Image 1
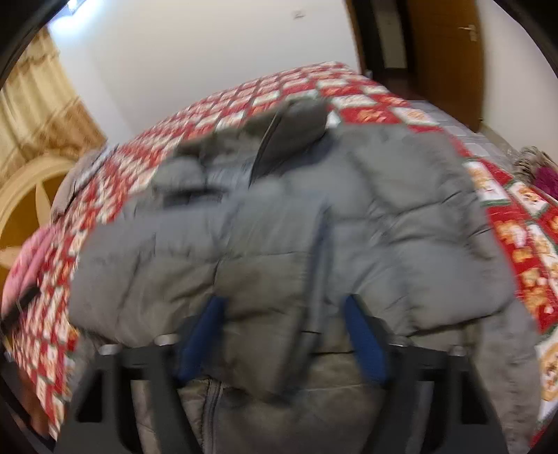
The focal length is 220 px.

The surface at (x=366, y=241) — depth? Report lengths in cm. 16.1
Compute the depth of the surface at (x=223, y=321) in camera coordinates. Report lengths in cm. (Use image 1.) 10.7
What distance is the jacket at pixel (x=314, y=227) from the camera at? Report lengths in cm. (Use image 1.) 12.6
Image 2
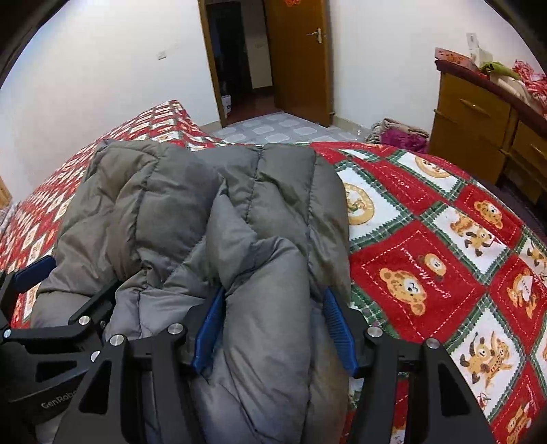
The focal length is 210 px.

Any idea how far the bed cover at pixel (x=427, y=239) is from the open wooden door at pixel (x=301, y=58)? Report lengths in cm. 242.9
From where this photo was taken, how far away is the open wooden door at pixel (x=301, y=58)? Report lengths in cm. 165.2
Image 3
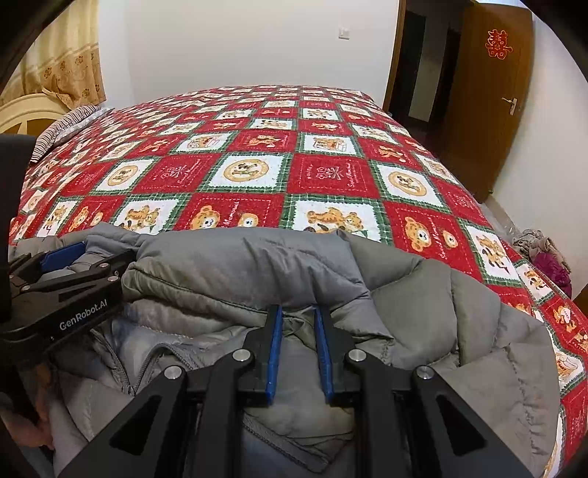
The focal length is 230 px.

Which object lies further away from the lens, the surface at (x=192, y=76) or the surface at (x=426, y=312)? surface at (x=192, y=76)
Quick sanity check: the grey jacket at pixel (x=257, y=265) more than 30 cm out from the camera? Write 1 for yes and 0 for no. 0
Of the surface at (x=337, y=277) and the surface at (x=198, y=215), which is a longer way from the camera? surface at (x=198, y=215)
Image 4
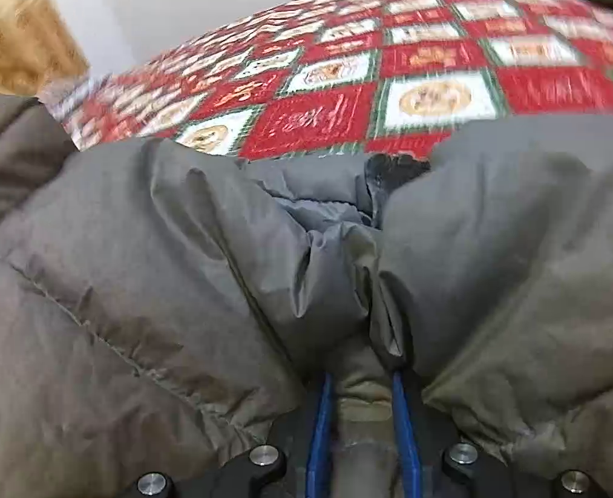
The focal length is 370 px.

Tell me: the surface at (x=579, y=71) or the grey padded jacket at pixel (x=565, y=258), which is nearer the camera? grey padded jacket at pixel (x=565, y=258)
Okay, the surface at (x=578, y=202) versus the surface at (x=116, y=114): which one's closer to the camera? surface at (x=578, y=202)
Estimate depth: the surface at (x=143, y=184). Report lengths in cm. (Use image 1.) 41.3
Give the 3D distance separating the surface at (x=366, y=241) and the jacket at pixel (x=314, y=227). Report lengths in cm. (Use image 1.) 6.0
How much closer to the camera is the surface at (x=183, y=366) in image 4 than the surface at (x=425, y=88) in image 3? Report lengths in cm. 249.8
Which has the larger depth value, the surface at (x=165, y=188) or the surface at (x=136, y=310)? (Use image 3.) surface at (x=165, y=188)
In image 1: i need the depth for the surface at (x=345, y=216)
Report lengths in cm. 18.0
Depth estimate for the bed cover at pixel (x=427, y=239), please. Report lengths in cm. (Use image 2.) 16.0
